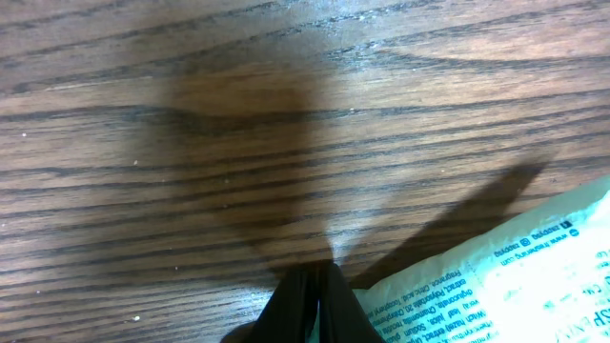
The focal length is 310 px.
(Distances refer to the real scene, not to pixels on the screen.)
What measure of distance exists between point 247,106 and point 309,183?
2.7 centimetres

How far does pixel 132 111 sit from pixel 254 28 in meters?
0.04

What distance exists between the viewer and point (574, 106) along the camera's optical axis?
9.0 centimetres

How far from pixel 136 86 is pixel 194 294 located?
0.06 meters

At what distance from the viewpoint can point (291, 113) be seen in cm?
8.1

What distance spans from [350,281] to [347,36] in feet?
0.24

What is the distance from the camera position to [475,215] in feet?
0.32

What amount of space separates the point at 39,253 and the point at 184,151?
0.05m

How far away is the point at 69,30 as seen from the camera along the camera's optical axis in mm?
70

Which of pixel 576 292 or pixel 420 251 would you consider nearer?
pixel 576 292

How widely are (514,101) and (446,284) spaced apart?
5.5cm

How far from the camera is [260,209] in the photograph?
0.09 metres

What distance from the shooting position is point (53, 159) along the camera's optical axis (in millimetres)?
78

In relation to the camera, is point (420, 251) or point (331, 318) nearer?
point (331, 318)

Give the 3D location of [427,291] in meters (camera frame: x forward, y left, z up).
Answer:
(0.083, -0.033, -0.032)

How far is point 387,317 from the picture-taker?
0.08m

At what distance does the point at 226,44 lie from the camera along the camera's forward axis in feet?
0.24

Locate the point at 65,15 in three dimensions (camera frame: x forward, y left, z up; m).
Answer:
(0.069, 0.054, 0.035)

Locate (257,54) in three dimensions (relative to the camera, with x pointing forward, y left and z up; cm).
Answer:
(7.6, 1.2, 2.9)

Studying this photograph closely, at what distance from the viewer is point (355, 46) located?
0.256ft

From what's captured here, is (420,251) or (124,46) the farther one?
(420,251)
